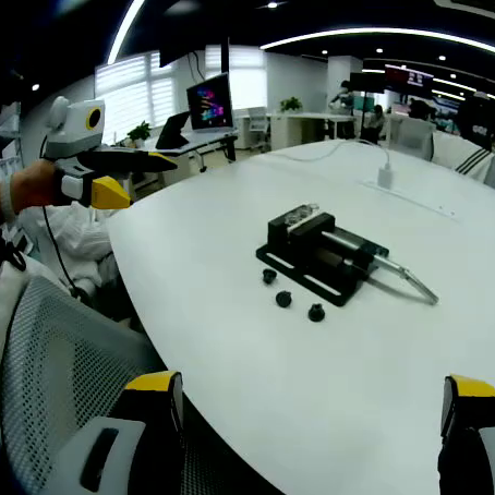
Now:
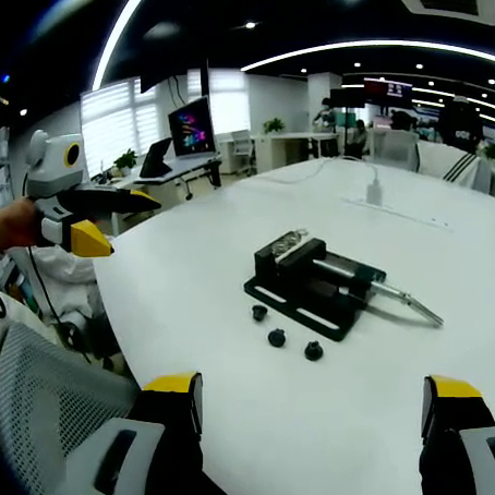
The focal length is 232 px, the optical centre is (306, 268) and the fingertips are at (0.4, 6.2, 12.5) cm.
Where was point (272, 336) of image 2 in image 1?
[279, 297]
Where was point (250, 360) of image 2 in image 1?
[257, 318]
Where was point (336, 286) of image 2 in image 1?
[342, 257]
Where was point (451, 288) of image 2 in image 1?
[451, 272]
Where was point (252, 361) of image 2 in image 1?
[259, 319]
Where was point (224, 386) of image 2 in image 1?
[230, 342]
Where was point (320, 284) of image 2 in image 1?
[327, 254]
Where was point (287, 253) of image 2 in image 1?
[298, 224]
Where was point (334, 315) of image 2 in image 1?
[337, 283]
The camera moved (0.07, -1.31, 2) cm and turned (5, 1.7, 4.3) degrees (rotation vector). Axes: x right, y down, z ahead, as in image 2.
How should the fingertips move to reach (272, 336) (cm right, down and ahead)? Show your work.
In image 1: (279, 297)
Lens distortion: too large to triangulate
Depth by eye ≈ 22.7 cm
Right of the camera ≈ -3.4 cm
Down from the camera ≈ 6.8 cm
Offset = (right, down, depth) − fingertips = (-3.4, 6.8, 22.7) − (0.4, 6.2, 12.5) = (-3.8, 0.6, 10.2) cm
Between the fingers? no
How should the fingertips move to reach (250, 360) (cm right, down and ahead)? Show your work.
In image 1: (257, 318)
Lens distortion: too large to triangulate
Depth by eye ≈ 21.4 cm
Right of the camera ≈ -5.6 cm
Down from the camera ≈ 9.1 cm
Offset = (right, down, depth) − fingertips = (-5.6, 9.1, 21.4) − (0.4, 6.2, 12.5) = (-6.0, 2.9, 8.9) cm
Between the fingers? no
